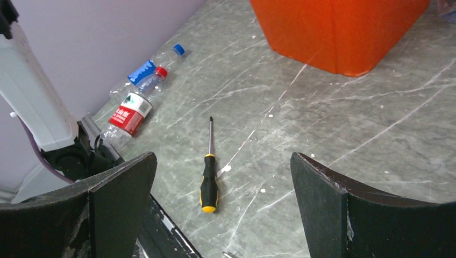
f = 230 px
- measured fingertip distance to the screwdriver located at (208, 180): 25 centimeters
